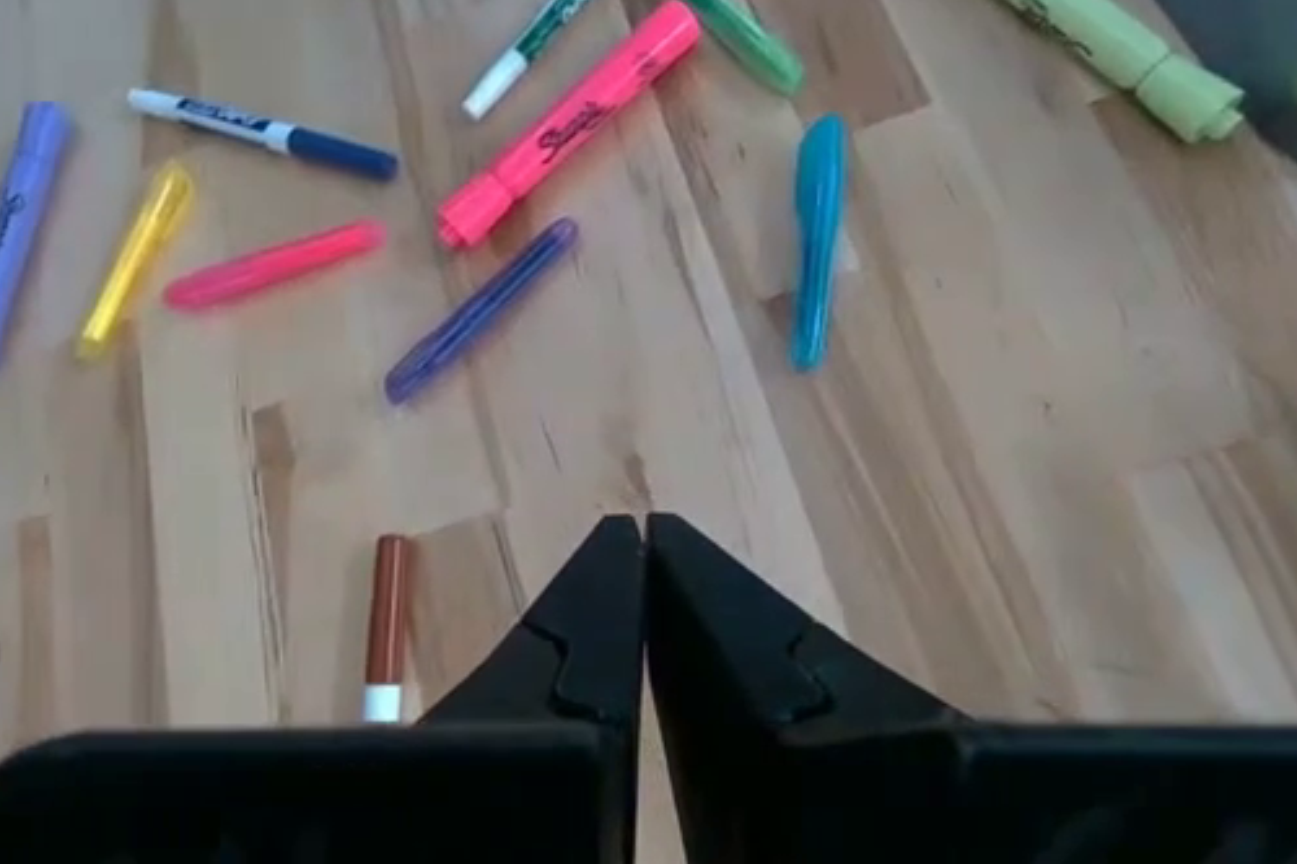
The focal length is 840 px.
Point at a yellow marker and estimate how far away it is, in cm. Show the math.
Location: (169, 198)
Endpoints: (88, 359), (183, 169)
Size in pixels = √((183 - 88)² + (359 - 169)²) = 212 px
Physical size ≈ 8.6 cm
Distance from the camera = focal length × physical size / size in pixels = 840 × 8.6 / 212 = 34.1 cm
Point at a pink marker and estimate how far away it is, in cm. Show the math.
Location: (660, 42)
Endpoints: (444, 239), (691, 13)
Size in pixels = √((691 - 444)² + (239 - 13)²) = 335 px
Physical size ≈ 12.1 cm
Distance from the camera = focal length × physical size / size in pixels = 840 × 12.1 / 335 = 30.3 cm
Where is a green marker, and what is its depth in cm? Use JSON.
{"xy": [543, 22], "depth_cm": 32.4}
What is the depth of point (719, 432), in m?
0.27
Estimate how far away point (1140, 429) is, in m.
0.24
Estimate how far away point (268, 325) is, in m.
0.32
